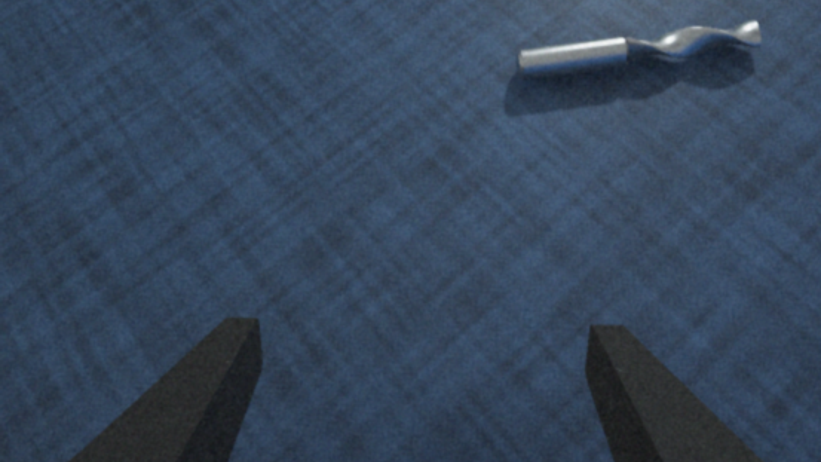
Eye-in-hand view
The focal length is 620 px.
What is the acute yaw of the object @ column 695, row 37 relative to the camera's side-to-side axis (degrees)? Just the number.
5
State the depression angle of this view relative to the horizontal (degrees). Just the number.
67
